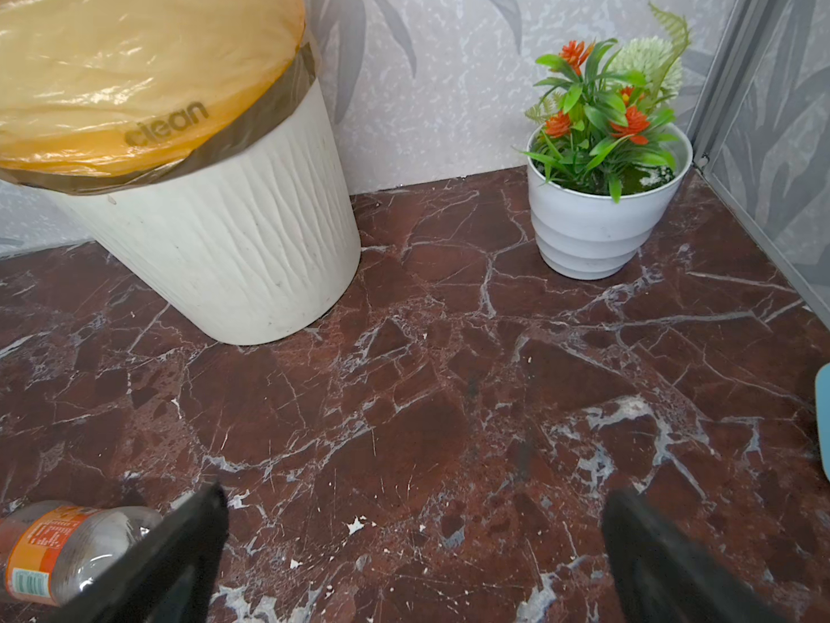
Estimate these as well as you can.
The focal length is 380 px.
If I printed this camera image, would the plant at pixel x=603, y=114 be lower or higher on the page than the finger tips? In the camera image, the plant at pixel x=603, y=114 appears higher than the finger tips.
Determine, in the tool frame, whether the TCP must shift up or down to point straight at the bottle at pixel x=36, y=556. To aim directly at the bottle at pixel x=36, y=556, the end effector must shift, in its own frame, down.
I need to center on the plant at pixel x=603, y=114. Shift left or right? To bring the tool in line with the plant at pixel x=603, y=114, nudge it right.
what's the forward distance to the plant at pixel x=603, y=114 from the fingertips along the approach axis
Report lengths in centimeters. Along the tool axis, the plant at pixel x=603, y=114 sits beyond the tool tip by 23.4 centimeters.
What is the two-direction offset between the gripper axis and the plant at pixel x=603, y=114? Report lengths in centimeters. The sideways and vertical offset from the gripper's axis to the plant at pixel x=603, y=114 is 14.3 centimeters to the right and 6.6 centimeters up.
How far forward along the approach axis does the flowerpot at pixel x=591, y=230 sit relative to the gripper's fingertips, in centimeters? Only counting the approach direction, the flowerpot at pixel x=591, y=230 is forward of the fingertip plane by 24.6 centimeters.
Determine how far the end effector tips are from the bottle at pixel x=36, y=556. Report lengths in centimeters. The distance from the fingertips to the bottle at pixel x=36, y=556 is 33.2 centimeters.
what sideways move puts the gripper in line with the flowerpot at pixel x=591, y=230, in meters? The left/right displacement of the flowerpot at pixel x=591, y=230 relative to the tool tip is 0.158 meters to the right.
